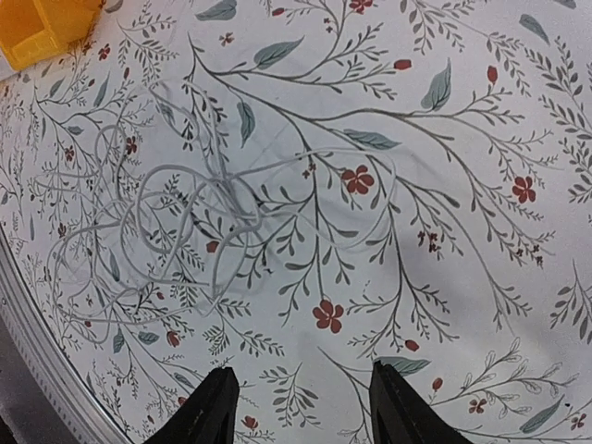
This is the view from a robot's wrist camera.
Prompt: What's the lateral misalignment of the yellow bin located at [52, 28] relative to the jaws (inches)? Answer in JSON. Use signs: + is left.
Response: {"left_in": 8.2}

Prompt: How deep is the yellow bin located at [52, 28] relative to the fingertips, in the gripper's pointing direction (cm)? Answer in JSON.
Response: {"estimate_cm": 16.8}

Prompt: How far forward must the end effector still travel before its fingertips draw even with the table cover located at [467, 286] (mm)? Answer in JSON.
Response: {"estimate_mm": 55}

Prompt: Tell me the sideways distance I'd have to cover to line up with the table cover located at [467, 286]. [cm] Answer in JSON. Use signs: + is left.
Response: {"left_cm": -8.8}

